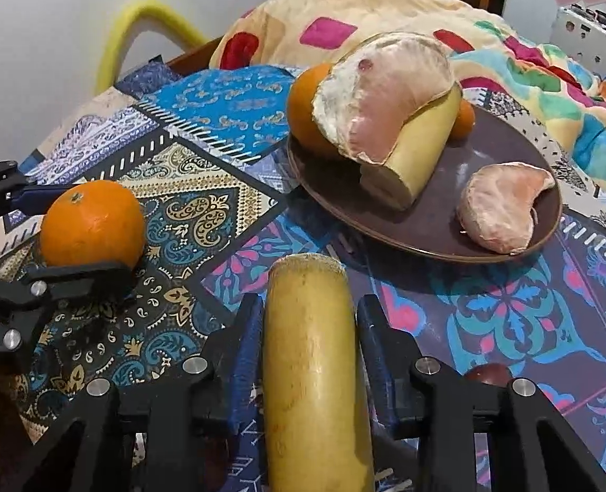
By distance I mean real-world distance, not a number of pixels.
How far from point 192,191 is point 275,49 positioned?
49.1cm

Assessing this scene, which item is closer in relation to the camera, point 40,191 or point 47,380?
point 47,380

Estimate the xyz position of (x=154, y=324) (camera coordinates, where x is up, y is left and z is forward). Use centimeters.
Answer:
(-3.9, 7.2, 14.5)

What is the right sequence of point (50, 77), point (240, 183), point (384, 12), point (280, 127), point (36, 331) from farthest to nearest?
point (50, 77) → point (384, 12) → point (280, 127) → point (240, 183) → point (36, 331)

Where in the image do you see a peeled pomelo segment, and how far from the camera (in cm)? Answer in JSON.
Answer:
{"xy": [501, 208], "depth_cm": 14.7}

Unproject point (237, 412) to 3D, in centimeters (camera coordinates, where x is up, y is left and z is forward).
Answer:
(-4.0, 1.6, 7.0)

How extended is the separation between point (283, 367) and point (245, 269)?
0.246 ft

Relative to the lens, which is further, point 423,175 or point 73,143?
point 73,143

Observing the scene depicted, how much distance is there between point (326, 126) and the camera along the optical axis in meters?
0.146

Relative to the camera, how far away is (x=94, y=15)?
74.5 cm

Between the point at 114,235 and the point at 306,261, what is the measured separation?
9.0 centimetres

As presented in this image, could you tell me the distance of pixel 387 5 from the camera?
0.540m

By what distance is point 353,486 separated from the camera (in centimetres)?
7.6

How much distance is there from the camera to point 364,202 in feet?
0.592

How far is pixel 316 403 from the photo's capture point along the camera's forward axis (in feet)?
0.298

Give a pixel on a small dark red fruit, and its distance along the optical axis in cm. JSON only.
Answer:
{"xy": [488, 370], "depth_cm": 11.4}

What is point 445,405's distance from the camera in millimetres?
63

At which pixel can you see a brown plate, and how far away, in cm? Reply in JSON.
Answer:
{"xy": [480, 243], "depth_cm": 14.5}

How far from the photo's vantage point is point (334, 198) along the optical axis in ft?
0.583
